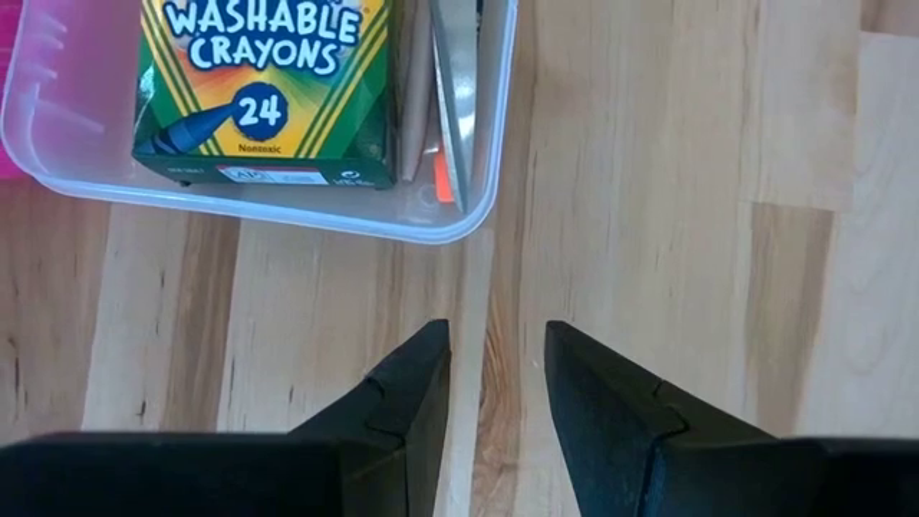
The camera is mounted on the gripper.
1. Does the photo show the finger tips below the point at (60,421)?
no
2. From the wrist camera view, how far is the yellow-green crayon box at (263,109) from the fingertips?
9.2 centimetres
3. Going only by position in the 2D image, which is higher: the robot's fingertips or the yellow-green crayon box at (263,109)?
the yellow-green crayon box at (263,109)
